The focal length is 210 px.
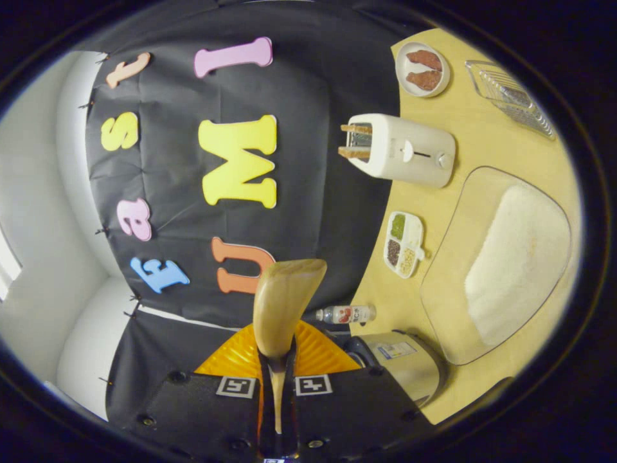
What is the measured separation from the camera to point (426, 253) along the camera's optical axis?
0.40m

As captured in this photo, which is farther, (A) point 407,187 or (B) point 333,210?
(B) point 333,210

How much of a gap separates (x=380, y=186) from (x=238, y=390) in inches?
28.40

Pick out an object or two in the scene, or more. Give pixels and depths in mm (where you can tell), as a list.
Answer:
- spoon (286, 302): 90 mm
- pale labelled container (398, 363)
- glass tray (518, 257)
- white toaster (398, 151): 283 mm
- small bottle (344, 314): 573 mm

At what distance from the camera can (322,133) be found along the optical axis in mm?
581

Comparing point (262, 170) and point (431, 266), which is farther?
point (262, 170)

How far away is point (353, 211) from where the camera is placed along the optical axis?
71.9 cm

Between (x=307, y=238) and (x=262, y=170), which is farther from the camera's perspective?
(x=307, y=238)

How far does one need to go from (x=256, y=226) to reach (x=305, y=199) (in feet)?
0.72

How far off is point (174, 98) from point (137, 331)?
1.56 metres

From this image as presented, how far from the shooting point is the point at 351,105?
1.726 feet

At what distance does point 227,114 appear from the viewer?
545 mm

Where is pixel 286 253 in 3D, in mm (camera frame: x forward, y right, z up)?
(804, -83, -96)

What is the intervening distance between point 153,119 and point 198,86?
9.78 inches

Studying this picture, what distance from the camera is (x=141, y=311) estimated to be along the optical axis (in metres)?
0.93

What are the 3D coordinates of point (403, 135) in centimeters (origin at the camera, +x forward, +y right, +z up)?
(27.1, 15.8, 16.9)

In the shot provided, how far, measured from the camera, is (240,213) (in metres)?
0.74

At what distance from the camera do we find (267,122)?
22.24 inches
